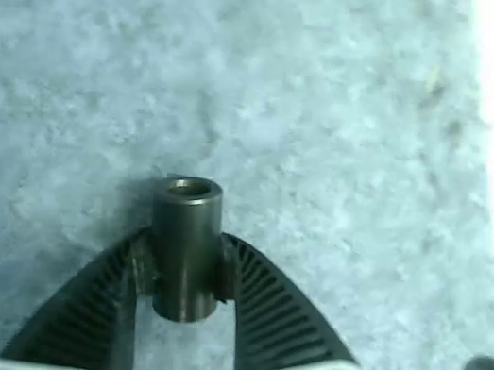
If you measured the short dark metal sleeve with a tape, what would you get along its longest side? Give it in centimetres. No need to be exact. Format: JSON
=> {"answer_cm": 4}
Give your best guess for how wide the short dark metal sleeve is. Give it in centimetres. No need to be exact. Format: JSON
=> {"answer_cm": 2}
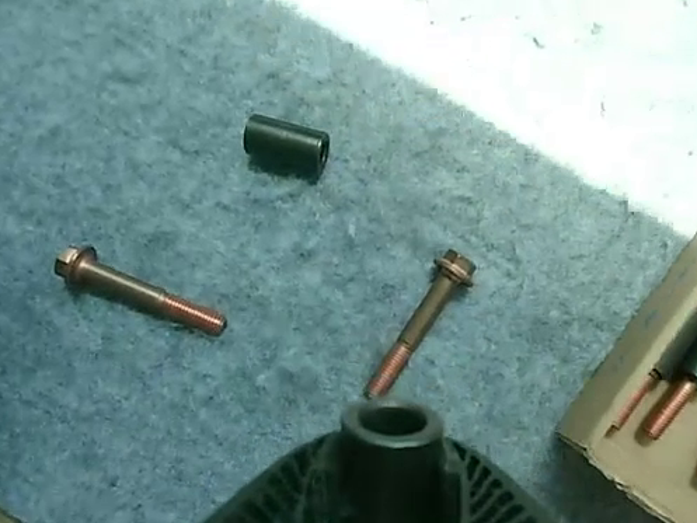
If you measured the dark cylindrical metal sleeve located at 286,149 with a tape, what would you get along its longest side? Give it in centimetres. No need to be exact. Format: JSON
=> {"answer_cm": 4}
